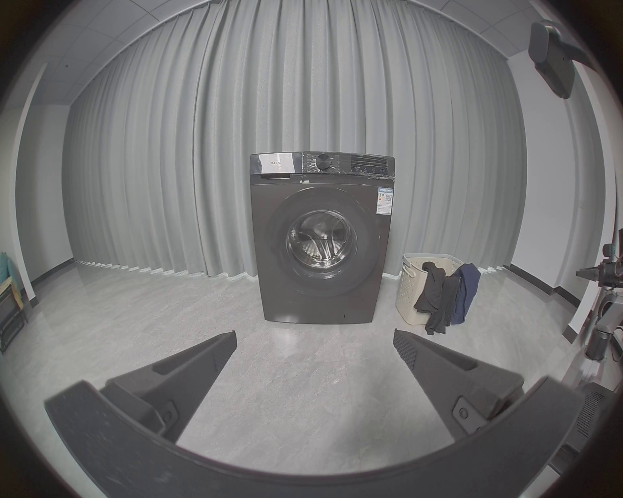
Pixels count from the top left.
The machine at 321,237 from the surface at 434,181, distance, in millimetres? 1170 millimetres
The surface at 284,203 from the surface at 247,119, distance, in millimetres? 883 millimetres
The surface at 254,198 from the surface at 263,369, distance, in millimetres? 717 millimetres
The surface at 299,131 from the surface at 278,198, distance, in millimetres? 667 millimetres
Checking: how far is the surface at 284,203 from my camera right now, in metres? 0.636 metres
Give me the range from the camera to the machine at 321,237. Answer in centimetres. 73.4 centimetres
